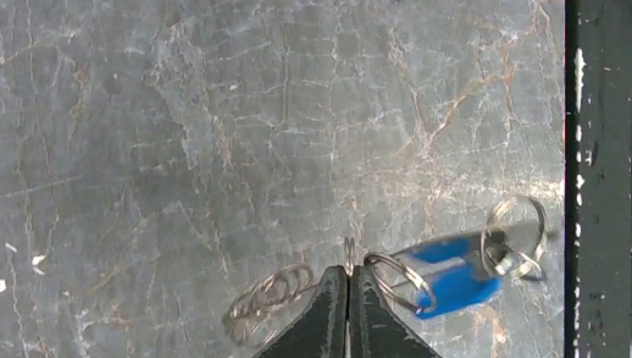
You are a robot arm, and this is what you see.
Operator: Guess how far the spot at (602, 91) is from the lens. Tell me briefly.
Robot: The spot at (602, 91) sits 35.7 centimeters from the camera.
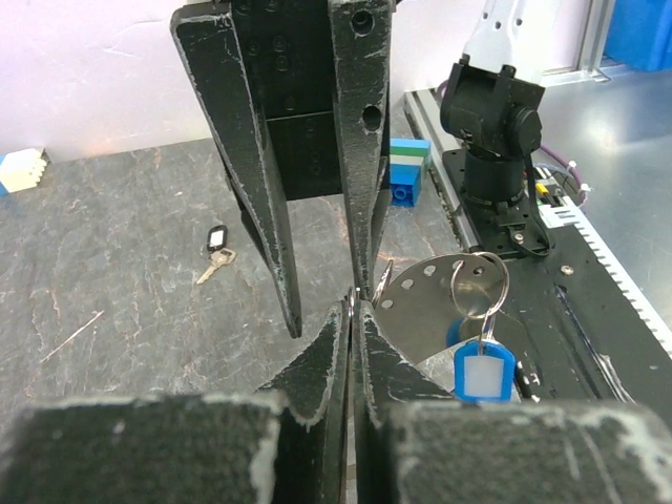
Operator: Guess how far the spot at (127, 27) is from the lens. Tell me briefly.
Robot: The spot at (127, 27) sits 65.1 centimeters from the camera.
